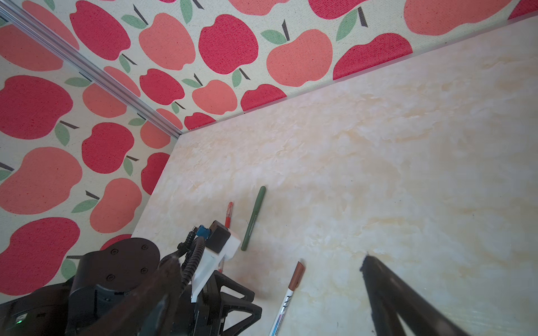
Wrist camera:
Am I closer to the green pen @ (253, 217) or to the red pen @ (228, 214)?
It's the green pen that's closer.
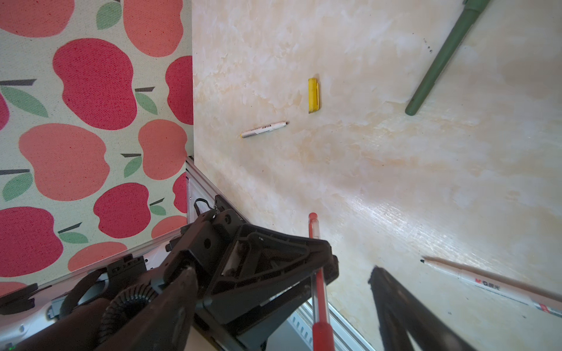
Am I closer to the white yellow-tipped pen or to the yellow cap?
It's the yellow cap that's closer.
